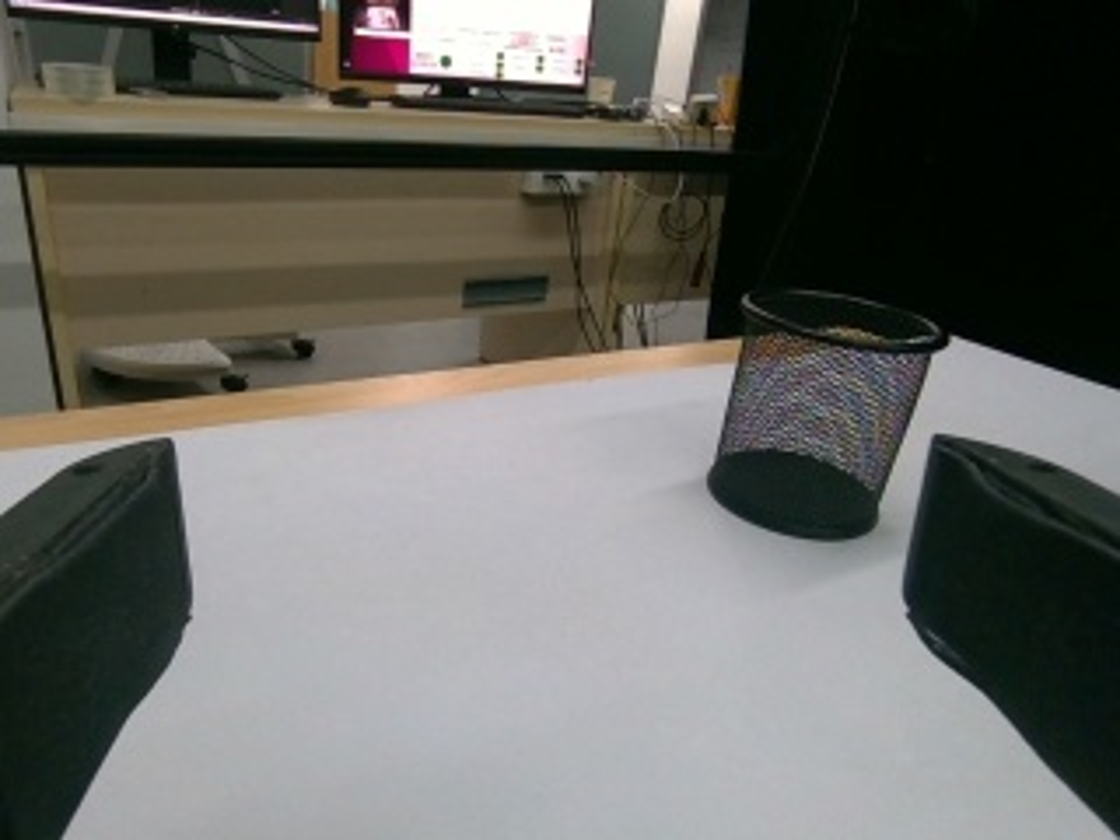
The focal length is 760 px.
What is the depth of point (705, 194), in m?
1.785
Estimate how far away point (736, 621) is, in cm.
29.6
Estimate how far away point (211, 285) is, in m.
1.432
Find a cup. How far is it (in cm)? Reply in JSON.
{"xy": [834, 351], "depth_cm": 32.0}
